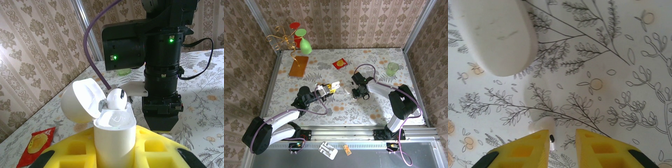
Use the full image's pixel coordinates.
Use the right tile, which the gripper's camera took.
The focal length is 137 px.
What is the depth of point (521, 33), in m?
0.076
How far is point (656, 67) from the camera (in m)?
0.095
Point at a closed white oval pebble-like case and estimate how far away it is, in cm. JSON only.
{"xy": [494, 35], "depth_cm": 7.6}
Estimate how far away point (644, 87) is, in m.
0.100
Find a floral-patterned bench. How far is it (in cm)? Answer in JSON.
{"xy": [623, 70], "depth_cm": 9.8}
